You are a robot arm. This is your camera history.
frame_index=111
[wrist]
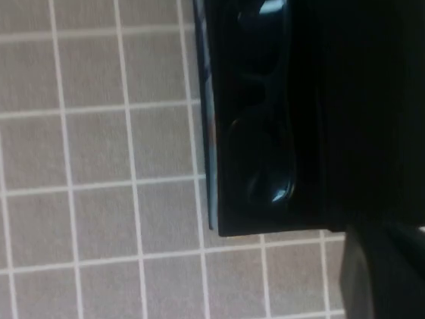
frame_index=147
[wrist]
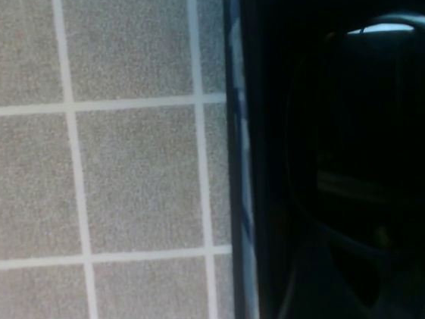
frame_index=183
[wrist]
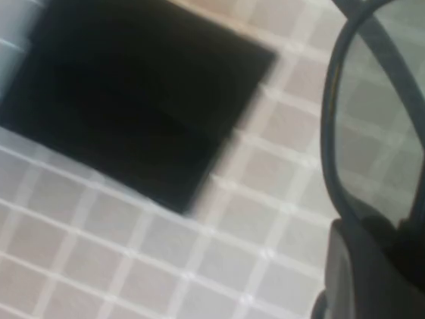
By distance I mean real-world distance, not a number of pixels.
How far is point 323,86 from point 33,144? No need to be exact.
Approximately 23 cm
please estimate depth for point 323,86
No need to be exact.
Approximately 34 cm
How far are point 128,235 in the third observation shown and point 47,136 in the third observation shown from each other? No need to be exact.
Approximately 10 cm
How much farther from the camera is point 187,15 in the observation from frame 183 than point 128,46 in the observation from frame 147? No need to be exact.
18 cm
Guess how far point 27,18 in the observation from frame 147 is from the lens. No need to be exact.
Approximately 14 cm
